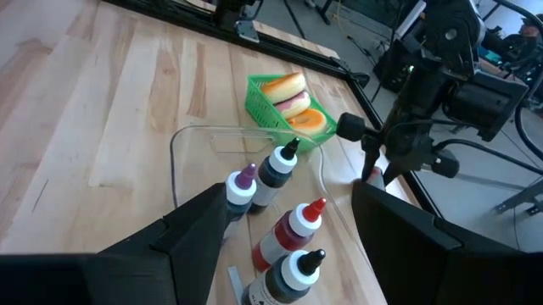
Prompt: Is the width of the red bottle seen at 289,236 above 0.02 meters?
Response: Yes.

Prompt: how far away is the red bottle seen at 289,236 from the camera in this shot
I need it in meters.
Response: 0.25 meters.

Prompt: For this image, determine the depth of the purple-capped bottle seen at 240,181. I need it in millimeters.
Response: 237 millimeters.

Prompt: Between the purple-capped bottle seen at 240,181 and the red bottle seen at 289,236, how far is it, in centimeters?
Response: 7 centimeters.

